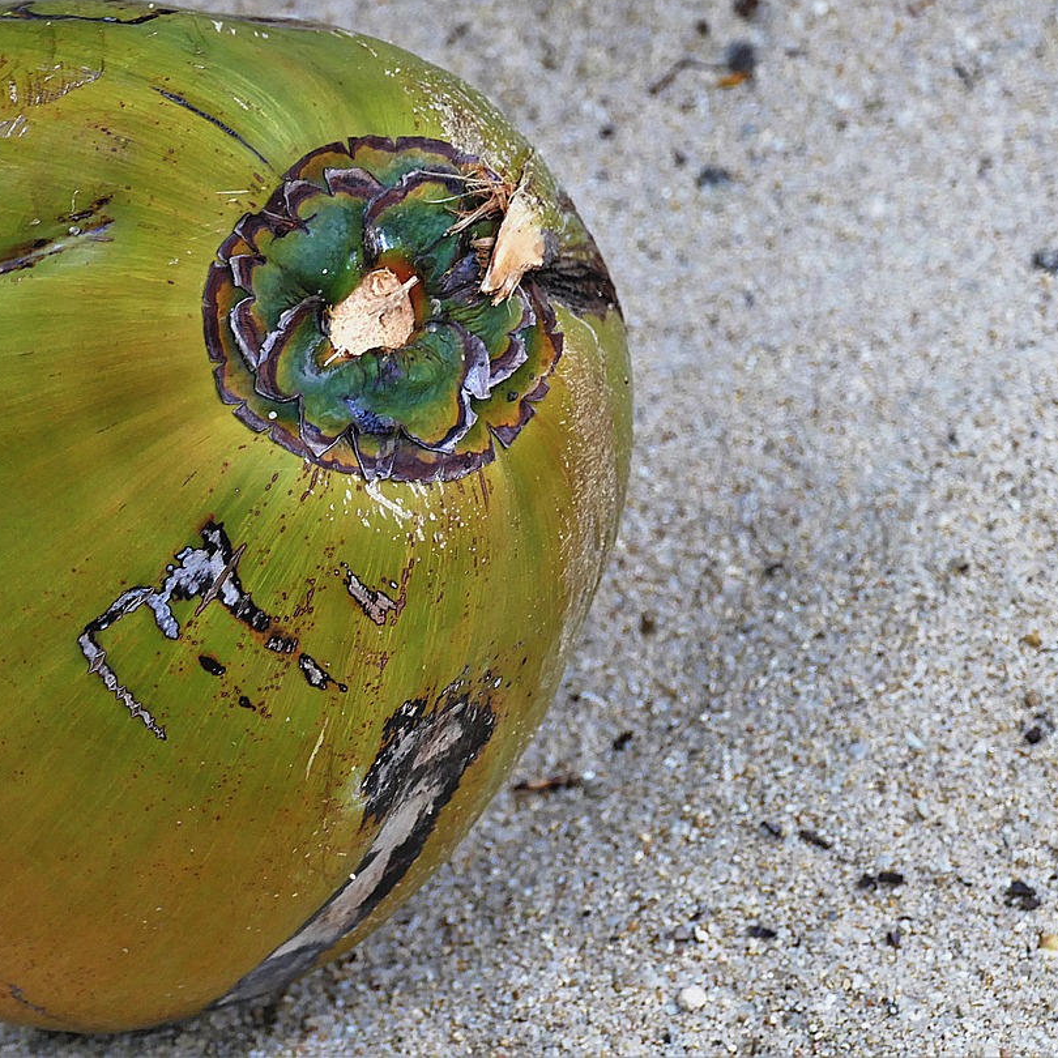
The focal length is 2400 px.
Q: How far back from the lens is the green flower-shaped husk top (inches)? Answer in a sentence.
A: From the viewpoint of this photo, the green flower-shaped husk top is 18.7 in away.
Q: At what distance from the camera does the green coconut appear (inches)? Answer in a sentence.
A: In this image, the depth of the green coconut is roughly 18.5 in.
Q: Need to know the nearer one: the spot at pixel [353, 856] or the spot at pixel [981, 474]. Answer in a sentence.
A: When the spot at pixel [353, 856] and the spot at pixel [981, 474] are compared by distance to the camera, the closer is the spot at pixel [353, 856].
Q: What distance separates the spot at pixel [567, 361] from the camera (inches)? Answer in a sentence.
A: From the viewpoint of this photo, the spot at pixel [567, 361] is 19.7 in away.
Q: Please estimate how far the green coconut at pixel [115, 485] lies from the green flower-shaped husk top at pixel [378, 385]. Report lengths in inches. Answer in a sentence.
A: The green coconut at pixel [115, 485] and the green flower-shaped husk top at pixel [378, 385] sit about 2.2 in from each other.
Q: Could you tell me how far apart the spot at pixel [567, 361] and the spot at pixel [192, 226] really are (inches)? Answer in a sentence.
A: A string stretched from the spot at pixel [567, 361] to the spot at pixel [192, 226] would measure 3.3 in.
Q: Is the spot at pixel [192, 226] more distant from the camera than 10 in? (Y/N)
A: Y
